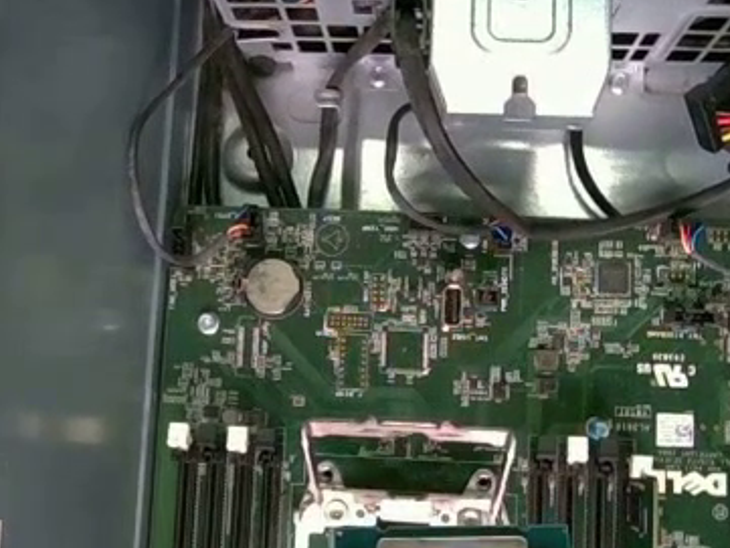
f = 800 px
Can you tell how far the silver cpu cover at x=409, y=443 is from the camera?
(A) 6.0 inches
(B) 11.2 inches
(B) 11.2 inches
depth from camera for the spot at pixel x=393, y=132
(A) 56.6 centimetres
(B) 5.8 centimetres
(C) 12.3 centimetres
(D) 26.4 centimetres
(D) 26.4 centimetres
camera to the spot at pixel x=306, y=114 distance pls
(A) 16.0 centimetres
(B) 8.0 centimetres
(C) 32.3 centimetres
(C) 32.3 centimetres
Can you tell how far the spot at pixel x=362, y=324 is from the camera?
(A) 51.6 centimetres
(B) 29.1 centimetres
(B) 29.1 centimetres
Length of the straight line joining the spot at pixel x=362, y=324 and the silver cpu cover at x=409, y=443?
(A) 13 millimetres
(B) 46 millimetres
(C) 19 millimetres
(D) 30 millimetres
(B) 46 millimetres
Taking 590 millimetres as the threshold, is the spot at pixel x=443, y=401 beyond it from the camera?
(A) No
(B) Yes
(A) No
